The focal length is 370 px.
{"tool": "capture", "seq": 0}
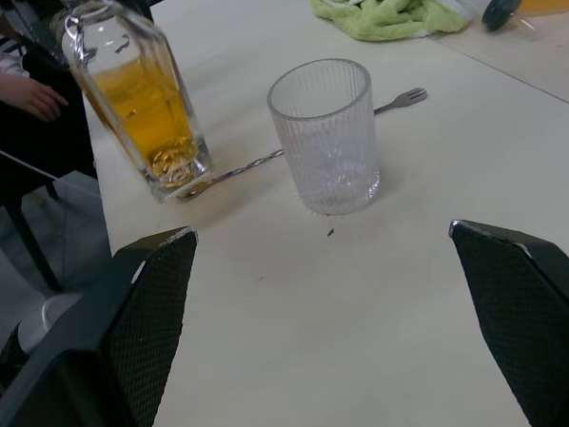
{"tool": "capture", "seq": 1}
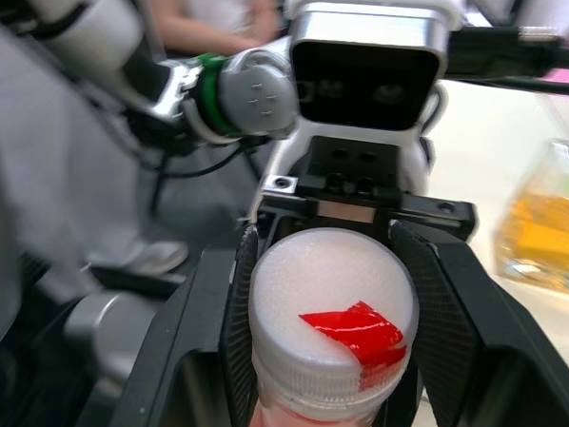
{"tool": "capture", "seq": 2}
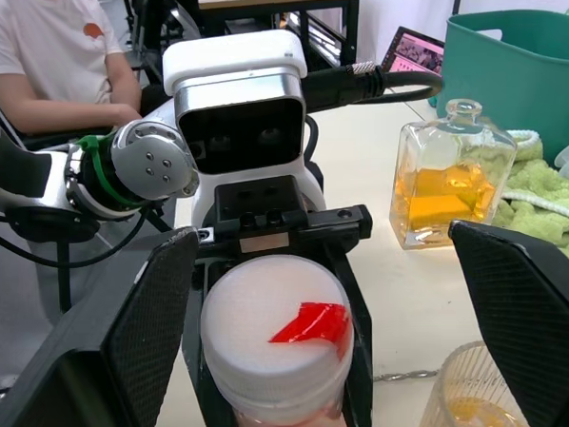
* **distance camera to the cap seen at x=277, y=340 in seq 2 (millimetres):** 87
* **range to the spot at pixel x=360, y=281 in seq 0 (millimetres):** 248
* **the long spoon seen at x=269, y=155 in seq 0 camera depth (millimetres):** 351
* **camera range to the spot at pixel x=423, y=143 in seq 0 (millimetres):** 314
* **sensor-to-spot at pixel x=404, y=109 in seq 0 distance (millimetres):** 347
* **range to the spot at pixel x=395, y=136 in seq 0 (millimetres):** 327
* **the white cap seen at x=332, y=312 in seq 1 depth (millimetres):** 74
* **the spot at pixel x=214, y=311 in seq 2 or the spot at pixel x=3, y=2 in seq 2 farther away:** spot at pixel x=3, y=2 in seq 2
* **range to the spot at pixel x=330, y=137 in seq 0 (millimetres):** 236
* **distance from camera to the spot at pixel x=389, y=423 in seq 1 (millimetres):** 97
